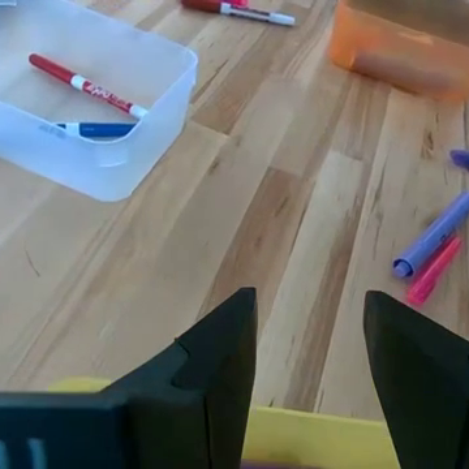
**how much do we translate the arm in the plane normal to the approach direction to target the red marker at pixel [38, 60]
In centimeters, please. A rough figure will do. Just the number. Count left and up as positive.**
22, 8

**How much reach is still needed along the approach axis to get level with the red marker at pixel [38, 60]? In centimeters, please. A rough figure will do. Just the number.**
30

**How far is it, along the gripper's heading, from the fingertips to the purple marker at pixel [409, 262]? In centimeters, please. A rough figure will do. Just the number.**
20

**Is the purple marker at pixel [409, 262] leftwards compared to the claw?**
no

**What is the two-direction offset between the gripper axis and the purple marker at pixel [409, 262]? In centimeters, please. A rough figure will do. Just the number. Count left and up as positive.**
-9, -7

